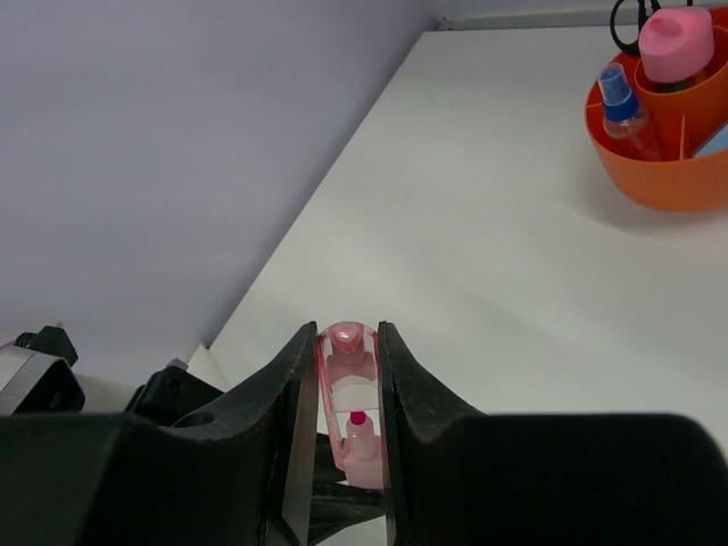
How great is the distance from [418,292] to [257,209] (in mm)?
359

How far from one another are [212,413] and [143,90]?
666 mm

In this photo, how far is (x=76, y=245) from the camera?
2.112 feet

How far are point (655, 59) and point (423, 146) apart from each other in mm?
364

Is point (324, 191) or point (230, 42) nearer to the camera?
point (230, 42)

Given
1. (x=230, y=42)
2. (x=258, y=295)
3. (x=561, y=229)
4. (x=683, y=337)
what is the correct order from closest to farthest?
(x=683, y=337) → (x=561, y=229) → (x=230, y=42) → (x=258, y=295)

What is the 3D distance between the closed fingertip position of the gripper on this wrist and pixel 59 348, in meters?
0.138

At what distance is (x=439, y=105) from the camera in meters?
0.675

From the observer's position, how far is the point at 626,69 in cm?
38.5

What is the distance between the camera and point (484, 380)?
44.5 centimetres

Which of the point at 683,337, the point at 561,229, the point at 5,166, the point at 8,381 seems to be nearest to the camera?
the point at 8,381

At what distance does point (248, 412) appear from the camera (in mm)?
77

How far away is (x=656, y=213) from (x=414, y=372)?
0.411m

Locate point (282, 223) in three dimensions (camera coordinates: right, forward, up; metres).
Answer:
(-0.149, 0.803, 0.094)

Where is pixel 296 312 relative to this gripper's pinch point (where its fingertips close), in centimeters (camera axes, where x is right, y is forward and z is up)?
(-10.0, 52.6, -3.5)

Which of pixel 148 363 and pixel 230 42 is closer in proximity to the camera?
pixel 230 42

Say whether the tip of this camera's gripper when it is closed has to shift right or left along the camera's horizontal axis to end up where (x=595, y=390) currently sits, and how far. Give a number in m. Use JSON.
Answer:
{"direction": "right", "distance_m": 0.200}

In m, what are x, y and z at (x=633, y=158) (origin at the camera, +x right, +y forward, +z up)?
(0.224, 0.373, 0.099)

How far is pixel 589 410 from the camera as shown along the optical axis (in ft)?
1.230

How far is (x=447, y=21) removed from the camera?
0.782 metres

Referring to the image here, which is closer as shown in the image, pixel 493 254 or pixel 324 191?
pixel 493 254

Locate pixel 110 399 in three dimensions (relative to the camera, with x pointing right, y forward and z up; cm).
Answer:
(-12.7, 22.1, -6.1)

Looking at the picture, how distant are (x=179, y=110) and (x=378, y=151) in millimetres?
302

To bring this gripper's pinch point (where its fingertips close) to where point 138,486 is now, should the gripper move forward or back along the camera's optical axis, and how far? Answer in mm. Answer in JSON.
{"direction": "back", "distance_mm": 118}

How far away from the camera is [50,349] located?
0.192 m

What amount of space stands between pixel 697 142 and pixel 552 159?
0.171 m

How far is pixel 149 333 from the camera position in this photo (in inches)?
29.82
